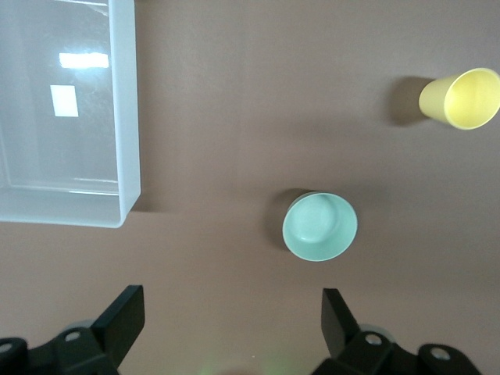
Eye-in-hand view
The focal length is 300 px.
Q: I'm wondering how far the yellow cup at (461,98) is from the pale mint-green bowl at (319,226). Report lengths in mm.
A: 290
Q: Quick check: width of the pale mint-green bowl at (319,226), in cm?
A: 12.0
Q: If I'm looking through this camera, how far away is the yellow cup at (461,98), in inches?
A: 17.6
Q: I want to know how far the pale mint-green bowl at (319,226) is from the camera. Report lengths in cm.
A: 52.7
